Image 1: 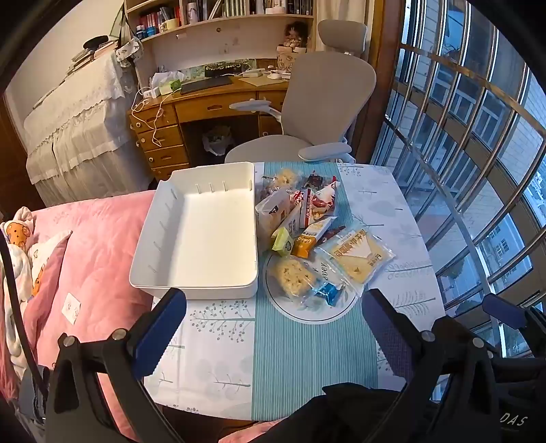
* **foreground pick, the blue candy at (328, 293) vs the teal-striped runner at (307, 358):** the teal-striped runner
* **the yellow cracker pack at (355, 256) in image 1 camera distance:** 40.7 centimeters
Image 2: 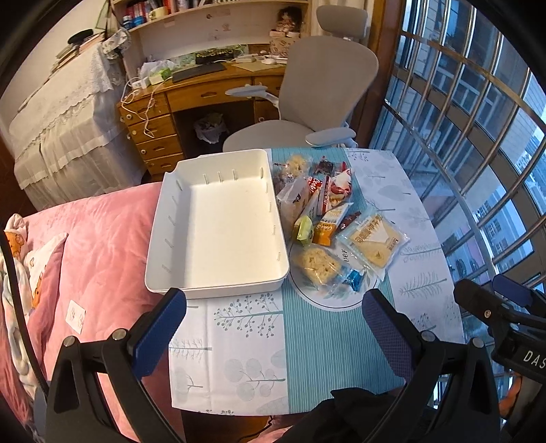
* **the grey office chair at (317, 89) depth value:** 76.0 centimeters
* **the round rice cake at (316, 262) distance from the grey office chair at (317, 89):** 79.4 centimeters
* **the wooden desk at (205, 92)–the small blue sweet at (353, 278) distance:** 114.5 centimeters
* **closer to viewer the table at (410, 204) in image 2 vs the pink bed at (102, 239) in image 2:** the table
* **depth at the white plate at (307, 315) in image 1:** 37.3 centimeters
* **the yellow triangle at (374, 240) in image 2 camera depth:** 40.7 centimeters
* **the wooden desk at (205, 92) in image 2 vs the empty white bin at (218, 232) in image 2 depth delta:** 47.4 centimeters
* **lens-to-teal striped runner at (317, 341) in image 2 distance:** 33.8 centimeters
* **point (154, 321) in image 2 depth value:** 7.8 centimeters
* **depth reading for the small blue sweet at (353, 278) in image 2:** 37.5 centimeters
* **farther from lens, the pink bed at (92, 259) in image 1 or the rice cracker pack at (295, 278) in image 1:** the pink bed
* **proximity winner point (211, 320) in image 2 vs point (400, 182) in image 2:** point (211, 320) in image 2
